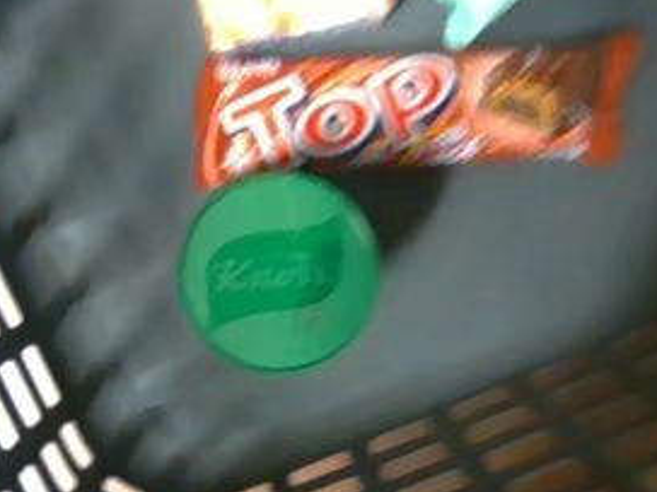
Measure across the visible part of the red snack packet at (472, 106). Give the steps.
Real size ≈ 17.2 cm
Edges: (200, 124), (621, 97)
Apparent size = √((621 - 200)² + (124 - 97)²) = 422 px
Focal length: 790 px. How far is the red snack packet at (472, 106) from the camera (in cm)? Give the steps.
Depth = focal length × real size / apparent size = 790 × 17.2 / 422 = 32.2 cm
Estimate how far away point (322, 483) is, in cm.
31.5
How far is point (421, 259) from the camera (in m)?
0.336
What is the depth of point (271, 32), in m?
0.291
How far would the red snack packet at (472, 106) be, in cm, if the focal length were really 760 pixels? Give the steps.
Depth = focal length × real size / apparent size = 760 × 17.2 / 422 = 31.0 cm
